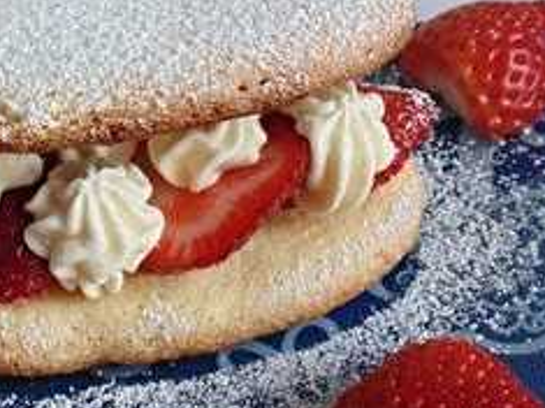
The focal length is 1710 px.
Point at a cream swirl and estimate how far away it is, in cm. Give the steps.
Location: (93, 223)
Edges: (63, 286), (121, 163)
Apparent span = √((121 - 63)² + (286 - 163)²) = 136 px
True span ≈ 2.3 cm
Distance from the camera = focal length · true span / apparent span = 1710 · 2.3 / 136 = 28.9 cm
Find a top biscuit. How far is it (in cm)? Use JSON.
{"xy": [135, 54], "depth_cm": 27.6}
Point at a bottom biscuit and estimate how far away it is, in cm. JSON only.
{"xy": [177, 302], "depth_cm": 28.9}
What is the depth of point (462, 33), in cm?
33.9
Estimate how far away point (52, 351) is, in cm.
28.6
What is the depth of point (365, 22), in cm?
28.2
